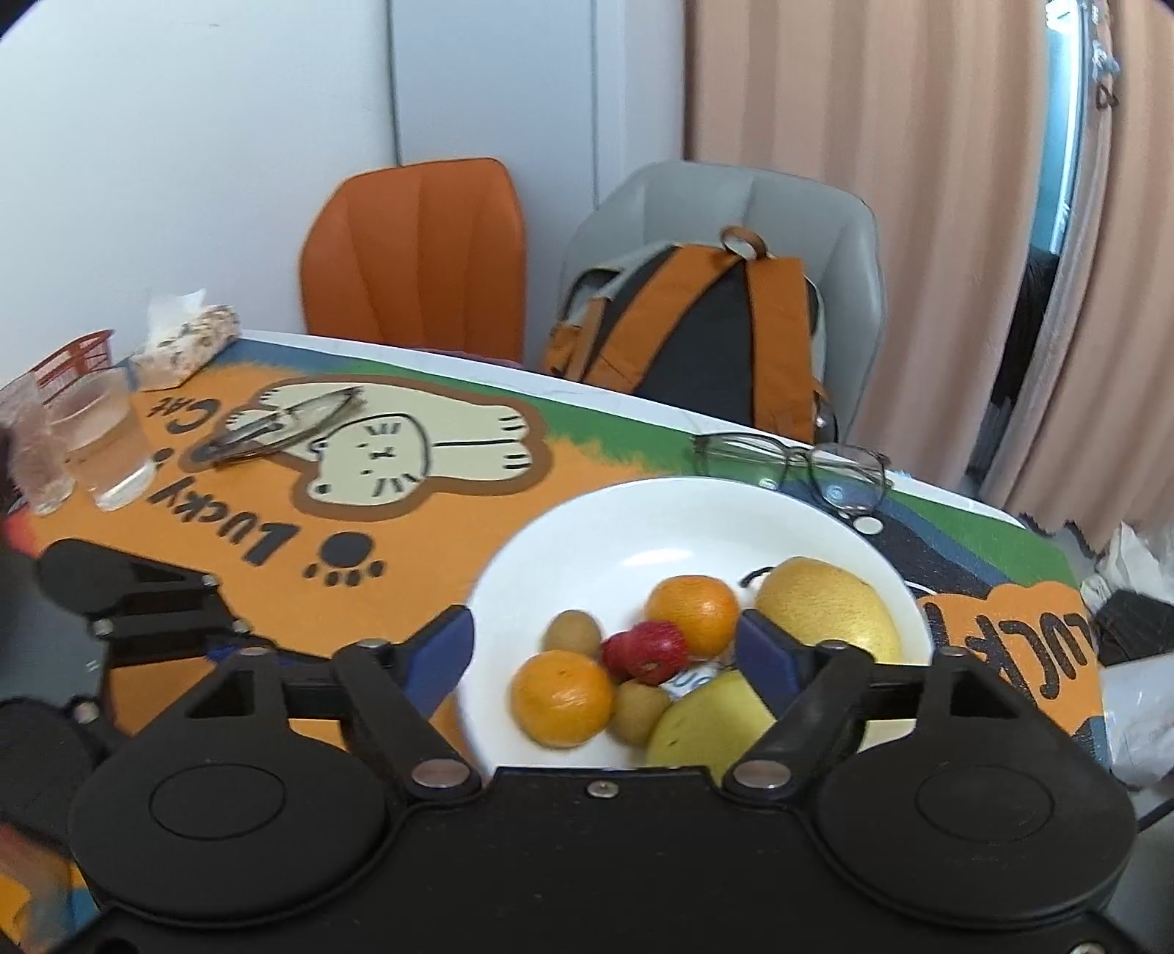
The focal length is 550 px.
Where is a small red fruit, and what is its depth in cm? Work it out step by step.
Location: (654, 650)
Edges: (624, 666), (683, 636)
Size in pixels = √((683 − 624)² + (666 − 636)²) = 66 px
True size ≈ 2.5 cm
Distance from the camera = focal length × true size / size in pixels = 550 × 2.5 / 66 = 20.8 cm
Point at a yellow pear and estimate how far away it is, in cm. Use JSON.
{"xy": [817, 601], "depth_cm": 19.5}
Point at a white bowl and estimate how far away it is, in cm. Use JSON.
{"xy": [596, 555], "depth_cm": 27.1}
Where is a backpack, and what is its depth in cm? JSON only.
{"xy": [706, 329], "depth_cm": 61.6}
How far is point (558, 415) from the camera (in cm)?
41.7
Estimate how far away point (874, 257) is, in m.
0.580
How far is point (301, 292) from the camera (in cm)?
92.2
